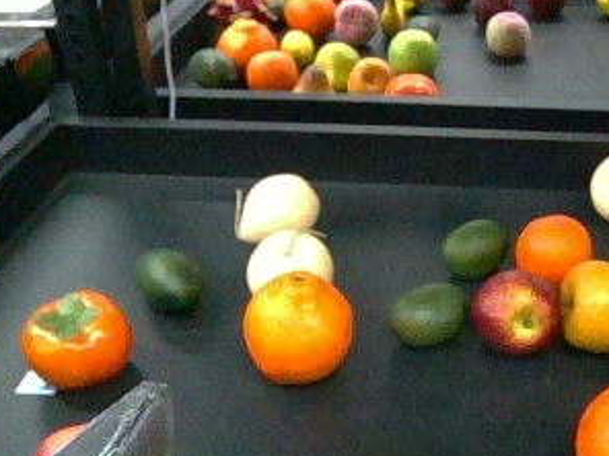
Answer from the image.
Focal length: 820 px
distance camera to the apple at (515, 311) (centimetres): 72
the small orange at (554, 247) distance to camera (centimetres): 79
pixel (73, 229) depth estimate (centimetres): 103
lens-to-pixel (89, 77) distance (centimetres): 111
